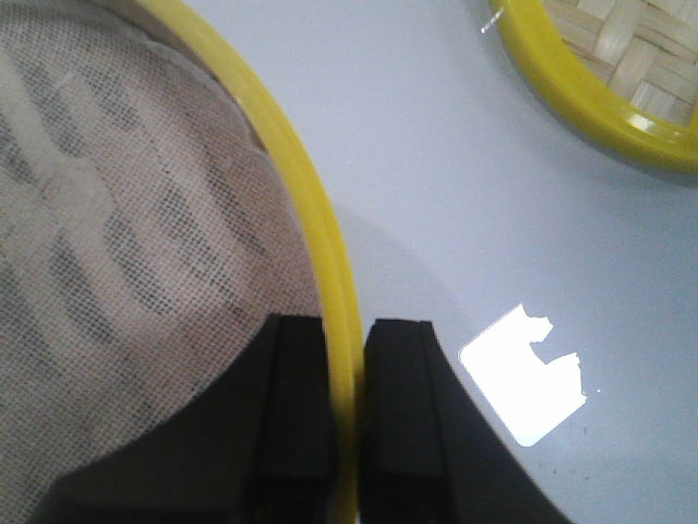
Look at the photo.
The point at <182, 149> and the point at <193, 503>: which is further from the camera?
The point at <182, 149>
The point at <41, 467> is how far from the camera? In metres, please. Round it.
~0.13 meters
If you stretched a string from the point at <182, 149> straight to the point at <3, 107>, how long would it be? In metres, please. Round it.
~0.05 meters
